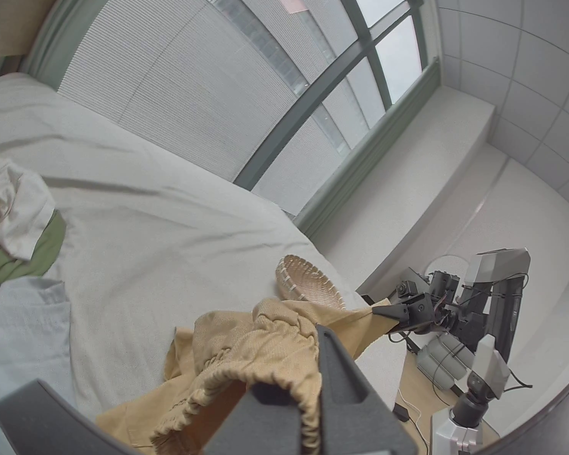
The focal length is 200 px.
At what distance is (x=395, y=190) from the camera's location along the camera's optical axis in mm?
1891

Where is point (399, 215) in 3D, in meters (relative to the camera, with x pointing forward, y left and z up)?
(1.826, -1.177, 0.124)

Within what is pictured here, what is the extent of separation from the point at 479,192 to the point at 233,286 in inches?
119.26

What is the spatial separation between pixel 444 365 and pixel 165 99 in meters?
3.253

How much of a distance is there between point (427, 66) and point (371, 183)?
1.605 meters

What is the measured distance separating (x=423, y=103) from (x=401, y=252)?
187.4 centimetres

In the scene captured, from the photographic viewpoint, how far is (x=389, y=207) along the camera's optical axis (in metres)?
1.898

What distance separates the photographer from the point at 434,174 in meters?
1.677

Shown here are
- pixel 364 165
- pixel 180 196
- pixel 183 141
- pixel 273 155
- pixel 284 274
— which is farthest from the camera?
pixel 364 165

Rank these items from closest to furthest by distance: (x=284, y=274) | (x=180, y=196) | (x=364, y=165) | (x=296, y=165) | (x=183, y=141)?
(x=284, y=274)
(x=180, y=196)
(x=183, y=141)
(x=296, y=165)
(x=364, y=165)

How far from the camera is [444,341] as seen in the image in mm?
1500

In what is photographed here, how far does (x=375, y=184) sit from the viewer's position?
2030 millimetres

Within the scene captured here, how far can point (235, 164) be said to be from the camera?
1474 millimetres

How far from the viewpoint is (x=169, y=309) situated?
1.056ft

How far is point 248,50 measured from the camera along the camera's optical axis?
95.8 cm

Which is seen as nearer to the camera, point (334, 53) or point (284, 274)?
point (284, 274)

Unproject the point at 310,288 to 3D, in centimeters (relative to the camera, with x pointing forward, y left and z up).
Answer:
(76.0, -10.0, -23.9)

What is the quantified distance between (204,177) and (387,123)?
5.978 feet

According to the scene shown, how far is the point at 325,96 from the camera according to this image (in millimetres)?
1302

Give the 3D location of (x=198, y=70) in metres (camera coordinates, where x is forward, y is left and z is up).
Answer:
(0.900, 0.512, 0.881)

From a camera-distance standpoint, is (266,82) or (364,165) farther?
(364,165)

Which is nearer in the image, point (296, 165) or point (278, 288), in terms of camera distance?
point (278, 288)

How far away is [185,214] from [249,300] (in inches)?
13.65
